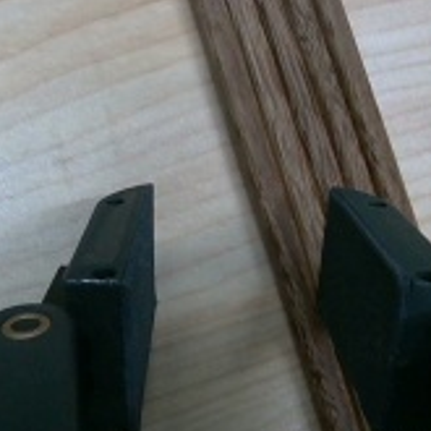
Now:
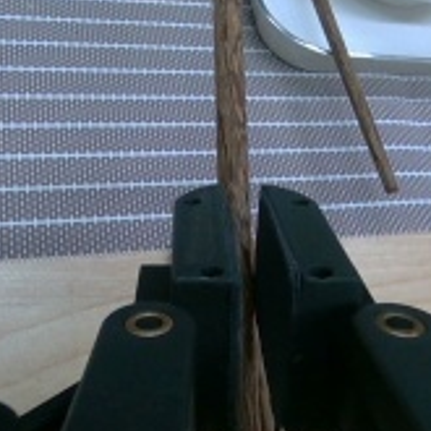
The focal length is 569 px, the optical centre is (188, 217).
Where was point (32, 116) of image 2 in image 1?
out of view
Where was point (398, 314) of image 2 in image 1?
on the gripper
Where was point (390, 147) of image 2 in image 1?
out of view
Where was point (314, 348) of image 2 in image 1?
on the gripper
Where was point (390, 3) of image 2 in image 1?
out of view
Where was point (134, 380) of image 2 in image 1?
on the gripper
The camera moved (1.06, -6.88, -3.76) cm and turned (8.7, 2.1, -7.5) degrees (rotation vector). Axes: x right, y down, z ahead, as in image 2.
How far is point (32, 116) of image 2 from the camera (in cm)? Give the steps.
In image 1: out of view, so can't triangulate
Depth ≈ 20.3 cm
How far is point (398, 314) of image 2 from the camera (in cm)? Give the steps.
In image 1: it moves with the camera, so can't triangulate
Depth ≈ 7.4 cm
